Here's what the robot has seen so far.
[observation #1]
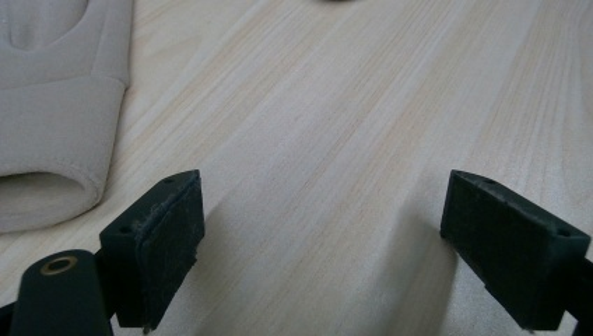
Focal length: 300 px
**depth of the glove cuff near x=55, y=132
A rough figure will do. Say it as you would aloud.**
Four inches

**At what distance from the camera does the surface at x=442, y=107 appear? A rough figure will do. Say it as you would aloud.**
Five inches

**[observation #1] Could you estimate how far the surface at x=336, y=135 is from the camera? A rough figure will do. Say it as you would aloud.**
Five inches

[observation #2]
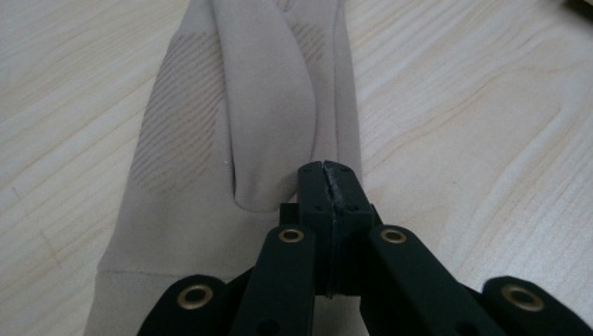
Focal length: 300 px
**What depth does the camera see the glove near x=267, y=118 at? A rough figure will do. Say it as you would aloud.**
Four inches

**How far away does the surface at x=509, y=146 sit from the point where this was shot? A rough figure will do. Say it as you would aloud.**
Five inches

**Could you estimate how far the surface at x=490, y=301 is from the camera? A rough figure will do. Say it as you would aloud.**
Two inches

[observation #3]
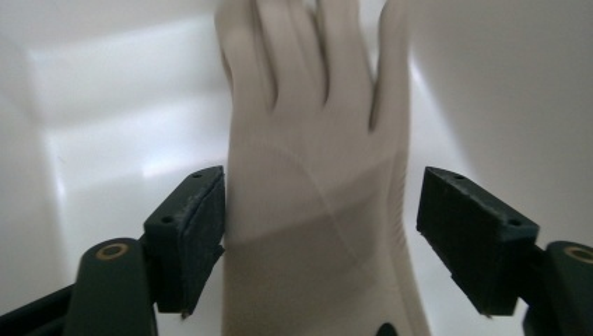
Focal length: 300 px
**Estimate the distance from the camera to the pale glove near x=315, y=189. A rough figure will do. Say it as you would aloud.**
Five inches

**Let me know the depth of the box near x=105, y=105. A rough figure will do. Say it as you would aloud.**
Seven inches

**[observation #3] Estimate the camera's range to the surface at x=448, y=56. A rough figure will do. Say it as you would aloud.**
Eight inches

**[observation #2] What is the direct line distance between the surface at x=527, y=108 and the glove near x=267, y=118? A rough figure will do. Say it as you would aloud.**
Four inches

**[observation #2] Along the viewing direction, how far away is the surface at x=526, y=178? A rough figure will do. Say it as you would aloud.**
Five inches

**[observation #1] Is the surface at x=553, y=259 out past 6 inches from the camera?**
Nope

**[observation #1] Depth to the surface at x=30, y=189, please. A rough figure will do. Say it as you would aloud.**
Four inches

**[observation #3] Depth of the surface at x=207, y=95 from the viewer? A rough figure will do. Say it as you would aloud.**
Seven inches

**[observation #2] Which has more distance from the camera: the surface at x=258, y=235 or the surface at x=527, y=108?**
The surface at x=527, y=108

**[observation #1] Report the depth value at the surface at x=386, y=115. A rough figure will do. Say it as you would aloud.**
Five inches

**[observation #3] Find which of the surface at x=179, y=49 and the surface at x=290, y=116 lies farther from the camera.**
The surface at x=179, y=49

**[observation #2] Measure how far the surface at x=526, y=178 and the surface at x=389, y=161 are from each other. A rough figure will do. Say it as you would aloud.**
Two inches

